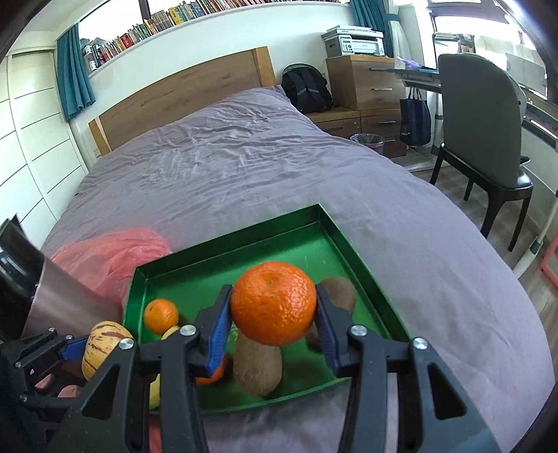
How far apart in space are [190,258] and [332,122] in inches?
53.74

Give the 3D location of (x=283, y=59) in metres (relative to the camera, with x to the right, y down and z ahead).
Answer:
(0.084, -1.332, 1.241)

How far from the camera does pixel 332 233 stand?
273 mm

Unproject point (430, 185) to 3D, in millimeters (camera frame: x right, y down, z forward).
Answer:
(329, -100, 350)

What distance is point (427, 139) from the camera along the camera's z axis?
1.131 m

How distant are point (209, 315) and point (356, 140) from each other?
1.523m

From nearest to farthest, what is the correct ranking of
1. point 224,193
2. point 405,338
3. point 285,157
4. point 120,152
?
point 405,338 < point 224,193 < point 285,157 < point 120,152

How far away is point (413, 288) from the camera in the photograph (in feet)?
0.630

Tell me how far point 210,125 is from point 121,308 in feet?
3.412

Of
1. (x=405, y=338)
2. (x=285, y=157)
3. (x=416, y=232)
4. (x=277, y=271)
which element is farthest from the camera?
(x=285, y=157)

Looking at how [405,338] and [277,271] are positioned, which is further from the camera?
[405,338]

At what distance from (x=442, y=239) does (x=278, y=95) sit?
1.348 m

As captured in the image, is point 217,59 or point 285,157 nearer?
point 285,157

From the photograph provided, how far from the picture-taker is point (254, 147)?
63.0 cm

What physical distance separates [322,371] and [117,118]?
1962mm

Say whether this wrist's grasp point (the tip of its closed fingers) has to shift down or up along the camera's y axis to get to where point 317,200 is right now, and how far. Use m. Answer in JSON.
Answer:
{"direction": "up", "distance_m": 0.091}

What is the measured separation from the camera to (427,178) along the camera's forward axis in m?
1.218

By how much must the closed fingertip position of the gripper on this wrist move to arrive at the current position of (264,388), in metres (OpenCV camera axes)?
(-0.007, 0.092, 0.015)

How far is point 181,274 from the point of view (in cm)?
29.4

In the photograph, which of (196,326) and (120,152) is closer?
(196,326)

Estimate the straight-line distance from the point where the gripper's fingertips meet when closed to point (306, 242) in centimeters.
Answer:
16.9

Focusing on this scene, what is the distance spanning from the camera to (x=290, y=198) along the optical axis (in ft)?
1.228

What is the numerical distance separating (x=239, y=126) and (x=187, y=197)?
616mm

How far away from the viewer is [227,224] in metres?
0.354

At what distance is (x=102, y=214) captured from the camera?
0.578 meters

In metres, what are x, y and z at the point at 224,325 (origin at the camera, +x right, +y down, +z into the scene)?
(-0.022, 0.042, 0.091)

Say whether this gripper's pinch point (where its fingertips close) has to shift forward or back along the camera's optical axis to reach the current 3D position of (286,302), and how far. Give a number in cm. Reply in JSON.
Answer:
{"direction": "back", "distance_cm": 3.7}
